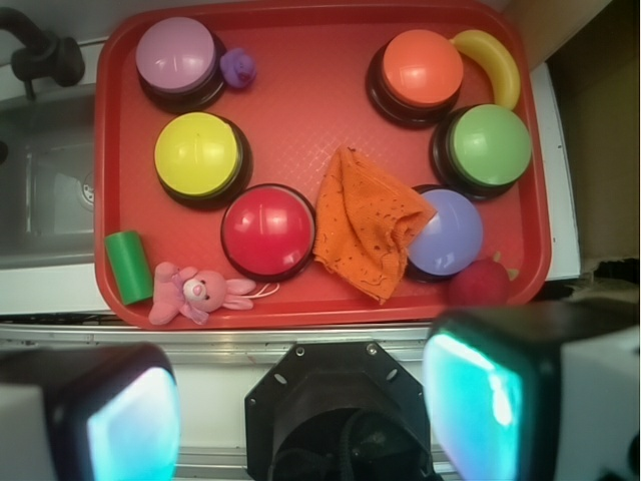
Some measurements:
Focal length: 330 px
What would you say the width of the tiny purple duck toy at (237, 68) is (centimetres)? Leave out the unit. 2.9
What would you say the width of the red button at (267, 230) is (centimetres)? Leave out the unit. 7.7
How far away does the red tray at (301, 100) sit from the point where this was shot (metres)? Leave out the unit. 0.308
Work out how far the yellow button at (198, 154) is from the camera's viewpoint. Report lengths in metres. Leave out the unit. 0.270
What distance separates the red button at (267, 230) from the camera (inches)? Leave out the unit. 10.5
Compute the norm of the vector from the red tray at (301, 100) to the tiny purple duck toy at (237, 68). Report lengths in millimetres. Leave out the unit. 64
